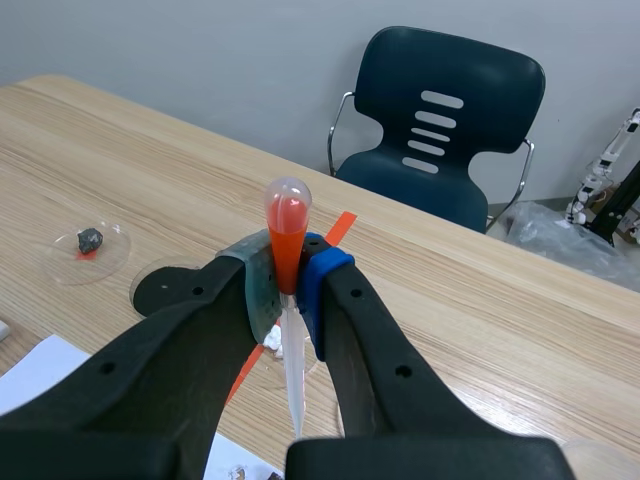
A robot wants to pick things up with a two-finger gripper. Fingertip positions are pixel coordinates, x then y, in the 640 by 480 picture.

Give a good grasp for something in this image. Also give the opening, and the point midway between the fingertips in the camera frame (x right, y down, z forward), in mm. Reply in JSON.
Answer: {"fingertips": [[68, 252], [115, 238]], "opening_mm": 49, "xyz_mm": [-270, 8, 447]}

